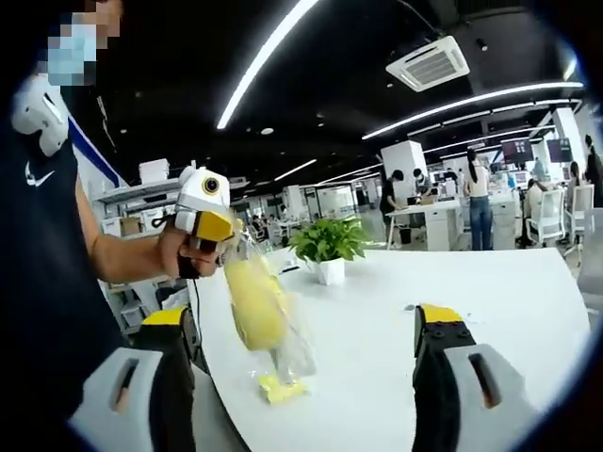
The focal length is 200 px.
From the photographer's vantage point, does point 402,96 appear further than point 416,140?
No

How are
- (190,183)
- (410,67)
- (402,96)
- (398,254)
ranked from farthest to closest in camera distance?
1. (402,96)
2. (410,67)
3. (398,254)
4. (190,183)

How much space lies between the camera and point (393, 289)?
71.5 centimetres

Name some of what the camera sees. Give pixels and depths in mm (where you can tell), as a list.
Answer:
- yellow silicone block [252, 303]: 118 mm
- clear bag [268, 330]
- potted plant [328, 247]: 833 mm
- table [452, 282]: 586 mm

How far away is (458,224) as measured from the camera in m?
2.581

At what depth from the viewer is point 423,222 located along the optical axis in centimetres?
372.7

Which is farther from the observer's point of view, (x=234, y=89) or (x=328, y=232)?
(x=234, y=89)

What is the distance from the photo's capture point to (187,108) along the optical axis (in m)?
2.070

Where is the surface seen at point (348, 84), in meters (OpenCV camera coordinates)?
(0.631, -1.940, 2.246)

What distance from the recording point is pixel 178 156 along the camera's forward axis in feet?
11.027

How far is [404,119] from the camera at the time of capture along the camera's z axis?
3.292 m

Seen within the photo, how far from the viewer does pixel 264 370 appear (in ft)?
1.311

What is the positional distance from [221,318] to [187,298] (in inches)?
27.99

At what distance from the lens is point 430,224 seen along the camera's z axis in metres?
2.762

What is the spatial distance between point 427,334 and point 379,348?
1.494 feet

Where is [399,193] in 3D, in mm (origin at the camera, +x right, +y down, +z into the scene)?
(2738, -815, 5112)

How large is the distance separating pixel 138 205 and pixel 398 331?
3742 mm

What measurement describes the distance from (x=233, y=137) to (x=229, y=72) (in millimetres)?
1820
